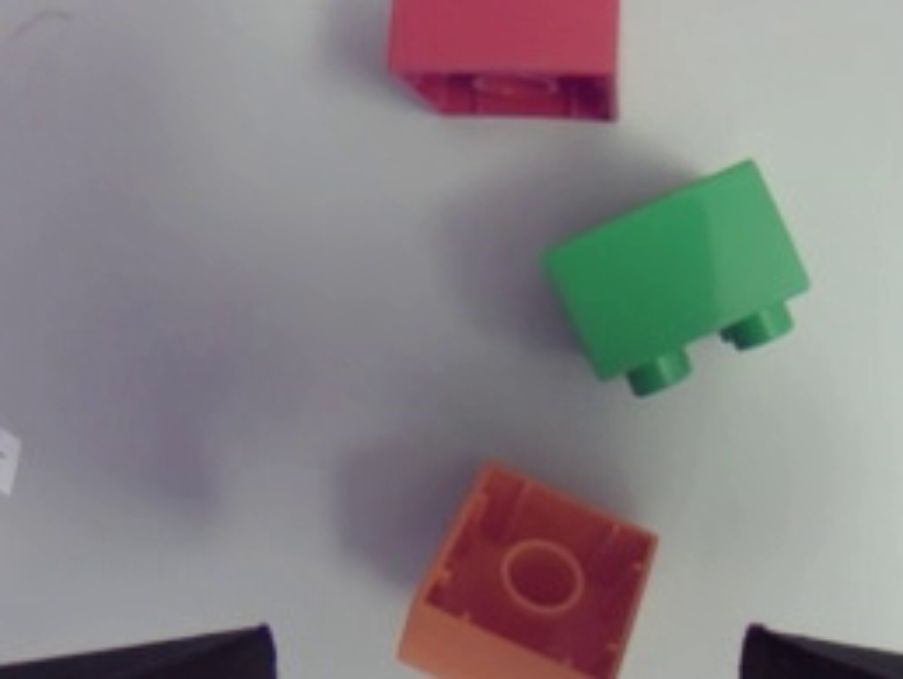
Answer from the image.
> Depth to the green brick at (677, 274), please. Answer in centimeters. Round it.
10 cm
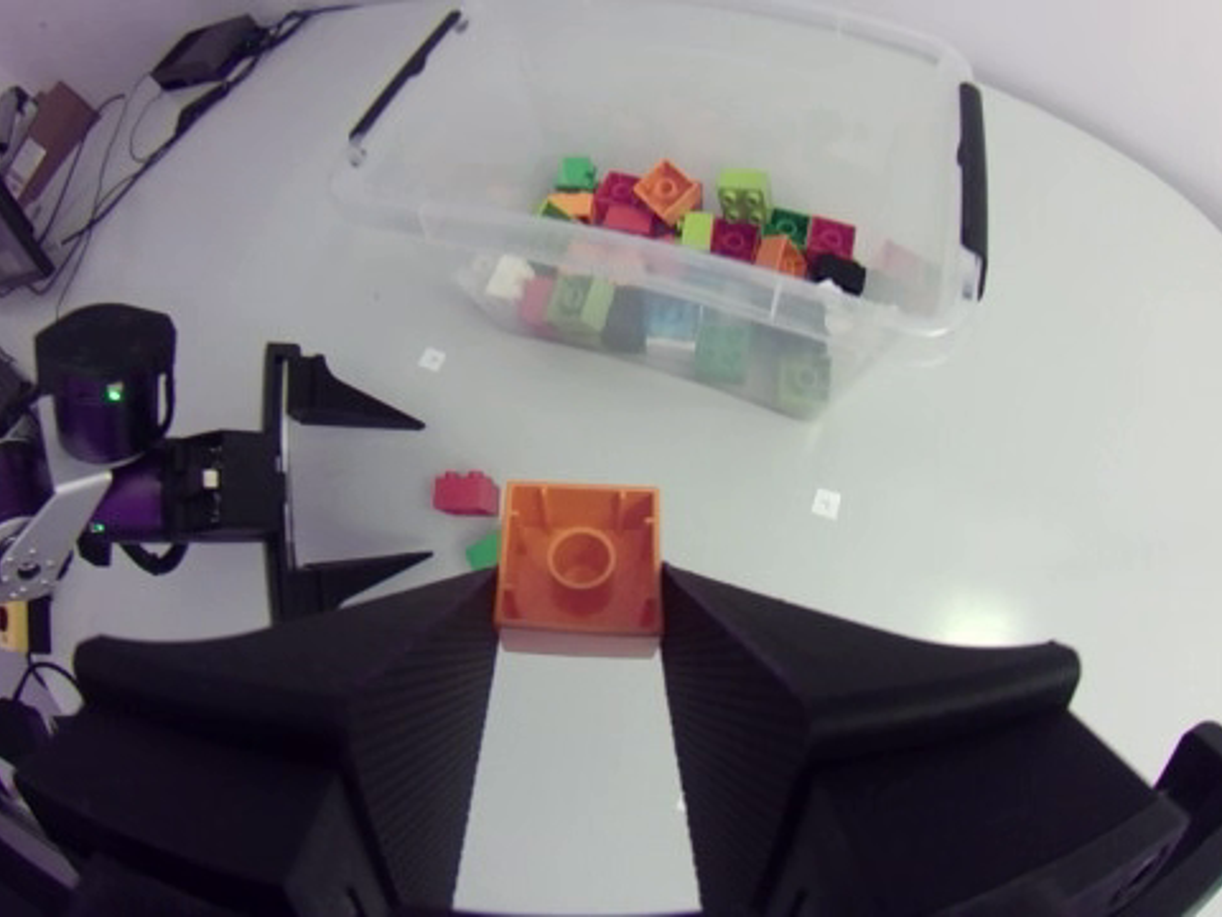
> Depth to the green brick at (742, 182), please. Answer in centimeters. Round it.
34 cm
